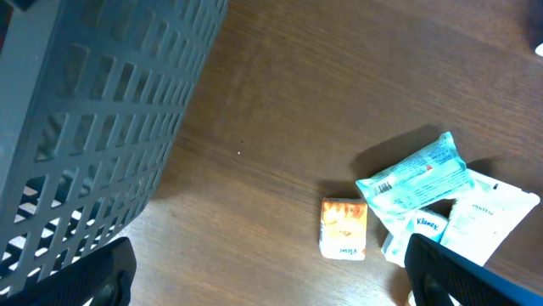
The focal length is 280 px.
Operator: What lateral offset do the fingertips have to make up to be aligned with the teal packet?
Robot: Right 17.5cm
Operator: how far should the hand go to the side and up or down to be in front of the grey basket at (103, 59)
Robot: Left 10.4cm / up 5.1cm
Operator: Along the direction of approach, how far does the teal packet lie ahead of the tips?
Robot: About 20.2cm
